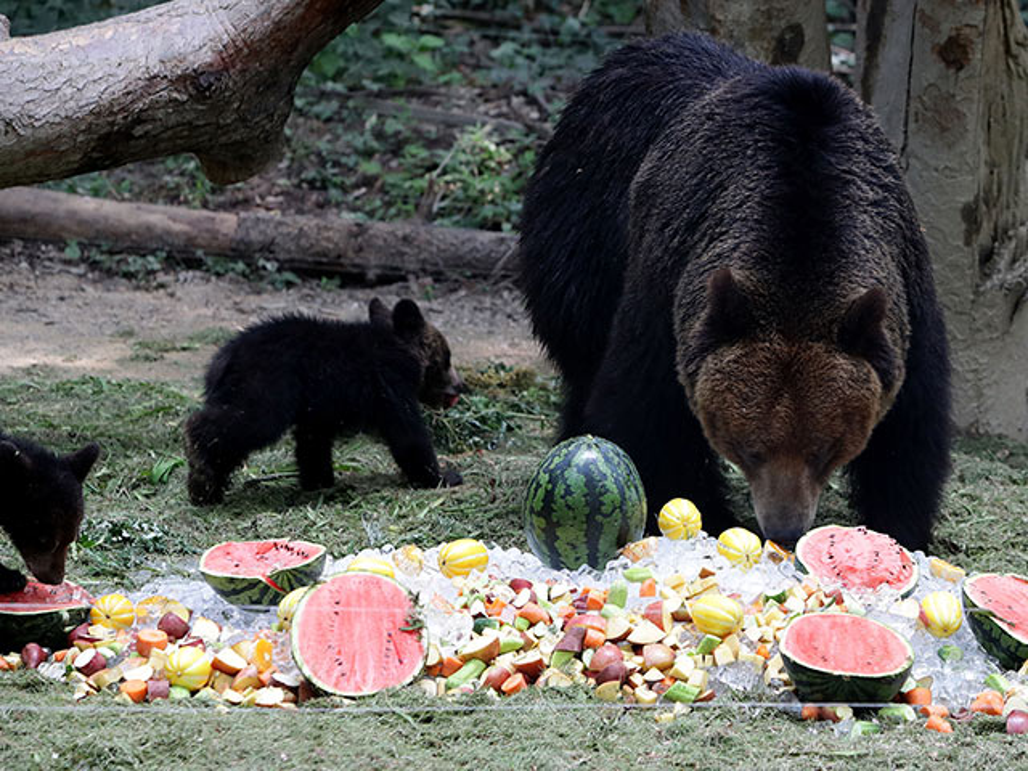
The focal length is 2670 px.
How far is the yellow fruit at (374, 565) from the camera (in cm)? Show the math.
Edges: (347, 565), (396, 573)
Actual size ≈ 16.2 cm
Size in pixels = sqrt((396 - 347)^2 + (573 - 565)^2) = 50 px
Depth = focal length * actual size / size in pixels = 2670 * 16.2 / 50 = 865.1 cm
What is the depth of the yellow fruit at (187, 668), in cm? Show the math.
Edges: (163, 668), (212, 668)
Actual size ≈ 14.2 cm
Size in pixels = 212 - 163 = 49 px
Depth = focal length * actual size / size in pixels = 2670 * 14.2 / 49 = 773.8 cm
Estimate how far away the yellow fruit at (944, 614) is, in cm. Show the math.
Edges: (941, 591), (941, 638)
Actual size ≈ 14.8 cm
Size in pixels = 638 - 591 = 47 px
Depth = focal length * actual size / size in pixels = 2670 * 14.8 / 47 = 840.8 cm
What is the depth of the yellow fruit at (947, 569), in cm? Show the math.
Edges: (928, 558), (966, 575)
Actual size ≈ 14.7 cm
Size in pixels = sqrt((966 - 928)^2 + (575 - 558)^2) = 42 px
Depth = focal length * actual size / size in pixels = 2670 * 14.7 / 42 = 934.5 cm
